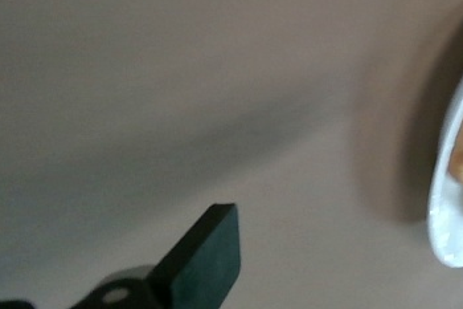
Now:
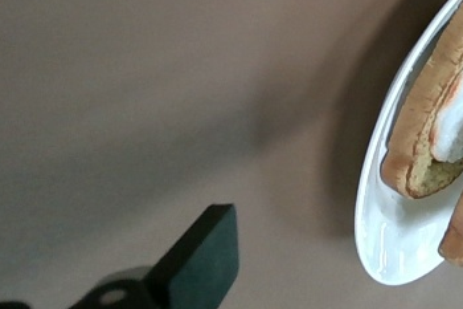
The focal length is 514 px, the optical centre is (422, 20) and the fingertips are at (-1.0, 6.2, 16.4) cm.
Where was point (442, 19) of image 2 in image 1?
out of view
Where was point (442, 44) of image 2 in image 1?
out of view
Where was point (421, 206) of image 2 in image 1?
out of view
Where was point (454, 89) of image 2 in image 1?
out of view
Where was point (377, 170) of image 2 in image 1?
[446, 163]
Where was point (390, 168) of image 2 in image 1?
[455, 162]
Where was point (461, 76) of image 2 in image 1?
out of view
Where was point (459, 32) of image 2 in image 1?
out of view
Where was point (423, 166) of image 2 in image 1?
out of view
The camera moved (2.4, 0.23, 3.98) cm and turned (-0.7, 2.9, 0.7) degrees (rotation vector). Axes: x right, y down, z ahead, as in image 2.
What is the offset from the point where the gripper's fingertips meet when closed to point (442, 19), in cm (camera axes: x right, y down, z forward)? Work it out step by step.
Match in image 1: out of view, so can't triangulate
Estimated depth ≈ 25.8 cm
Right of the camera = (x − centre x) × depth ÷ focal length = (442 − 422) × 25.8 ÷ 514 = 1.0 cm
Down from the camera = (y − centre y) × depth ÷ focal length = (19 − 20) × 25.8 ÷ 514 = -0.1 cm
From the fingertips = (right, down, depth) − fingertips = (1.0, -0.1, 25.8) − (-1.0, 6.2, 16.4) = (2.0, -6.3, 9.4) cm
Would closing now pinch that exact spot? no
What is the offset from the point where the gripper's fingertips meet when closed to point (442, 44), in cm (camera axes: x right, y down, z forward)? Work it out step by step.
Match in image 1: out of view, so can't triangulate
Estimated depth ≈ 28.0 cm
Right of the camera = (x − centre x) × depth ÷ focal length = (442 − 422) × 28.0 ÷ 514 = 1.1 cm
Down from the camera = (y − centre y) × depth ÷ focal length = (44 − 20) × 28.0 ÷ 514 = 1.3 cm
From the fingertips = (right, down, depth) − fingertips = (1.1, 1.3, 28.0) − (-1.0, 6.2, 16.4) = (2.1, -4.9, 11.6) cm
Would closing now pinch that exact spot? no
